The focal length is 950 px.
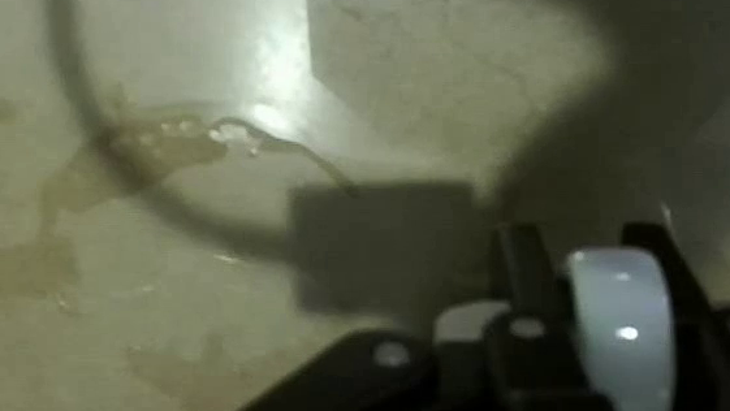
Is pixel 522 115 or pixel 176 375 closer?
pixel 522 115

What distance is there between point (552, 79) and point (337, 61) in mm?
39

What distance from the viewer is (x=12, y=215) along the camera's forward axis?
19.2 centimetres

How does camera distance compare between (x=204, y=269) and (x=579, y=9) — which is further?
(x=204, y=269)

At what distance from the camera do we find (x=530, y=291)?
139mm

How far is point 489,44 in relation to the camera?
0.562ft

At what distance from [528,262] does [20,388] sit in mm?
121

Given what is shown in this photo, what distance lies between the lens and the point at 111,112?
182mm

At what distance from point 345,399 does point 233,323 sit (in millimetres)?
93

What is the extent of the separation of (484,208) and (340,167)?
0.096ft

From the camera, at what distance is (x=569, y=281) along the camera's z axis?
143mm

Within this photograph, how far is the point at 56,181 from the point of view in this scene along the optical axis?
0.189 metres

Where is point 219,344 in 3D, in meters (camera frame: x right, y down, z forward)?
(-0.030, 0.029, 0.203)

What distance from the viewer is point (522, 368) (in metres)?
0.117

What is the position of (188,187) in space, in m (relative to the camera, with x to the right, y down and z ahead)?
(-0.034, -0.003, 0.188)

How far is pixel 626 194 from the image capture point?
182 mm

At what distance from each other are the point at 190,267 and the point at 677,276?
97mm

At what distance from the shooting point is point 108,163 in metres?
0.186

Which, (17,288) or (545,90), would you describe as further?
(17,288)

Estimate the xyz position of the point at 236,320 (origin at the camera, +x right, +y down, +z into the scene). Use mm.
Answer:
(-27, 24, 200)

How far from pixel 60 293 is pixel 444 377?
0.341ft
